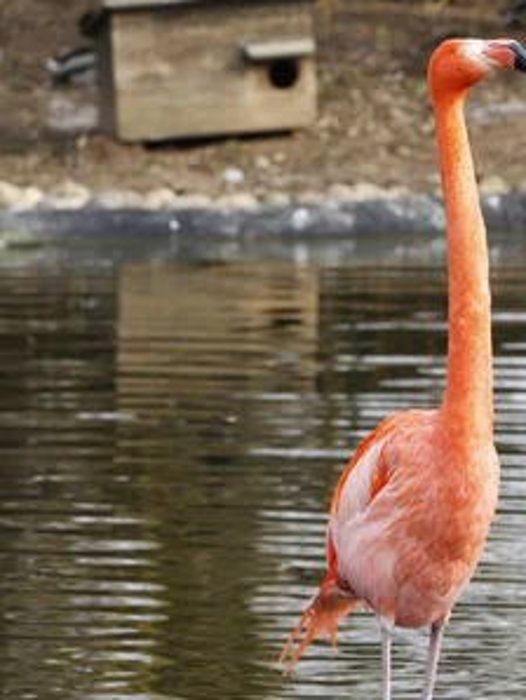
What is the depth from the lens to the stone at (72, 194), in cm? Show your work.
Edges: (47, 194), (92, 194)
Real size parallel to the image plane ≈ 34.7 cm
Size in pixels = 92 - 47 = 45 px
Focal length ≈ 3060 px
Depth = focal length × real size / size in pixels = 3060 × 34.7 / 45 = 2359.6 cm
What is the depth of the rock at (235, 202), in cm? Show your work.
Edges: (211, 205), (259, 204)
Real size parallel to the image plane ≈ 37.7 cm
Size in pixels = √((259 - 211)² + (205 - 204)²) = 48 px
Depth = focal length × real size / size in pixels = 3060 × 37.7 / 48 = 2403.4 cm
